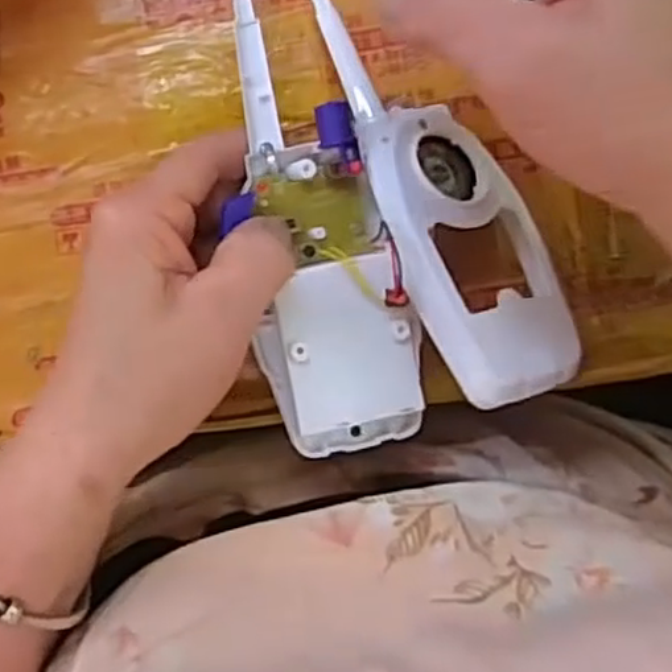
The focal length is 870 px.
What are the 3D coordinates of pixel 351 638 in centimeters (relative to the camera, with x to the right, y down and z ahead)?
(0.1, 8.6, 27.9)

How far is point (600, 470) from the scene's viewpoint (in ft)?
1.296

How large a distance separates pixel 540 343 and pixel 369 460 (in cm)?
8.4

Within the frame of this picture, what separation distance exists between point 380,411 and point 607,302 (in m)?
0.102

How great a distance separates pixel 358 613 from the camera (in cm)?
29.1

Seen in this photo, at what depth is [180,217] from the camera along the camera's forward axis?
28.0 centimetres

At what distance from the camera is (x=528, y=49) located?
23.1 centimetres

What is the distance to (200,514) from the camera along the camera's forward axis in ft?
1.153

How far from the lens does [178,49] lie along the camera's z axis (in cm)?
34.2

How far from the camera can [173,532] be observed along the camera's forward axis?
1.131 ft

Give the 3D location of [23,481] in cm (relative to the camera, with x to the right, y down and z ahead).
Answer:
(-9.8, 4.5, 26.4)

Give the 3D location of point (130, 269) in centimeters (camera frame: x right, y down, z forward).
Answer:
(-6.5, -2.1, 26.5)

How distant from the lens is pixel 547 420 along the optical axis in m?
0.412

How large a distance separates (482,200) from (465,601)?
5.27 inches

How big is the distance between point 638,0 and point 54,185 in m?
0.221

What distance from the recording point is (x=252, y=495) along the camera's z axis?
35.6 cm
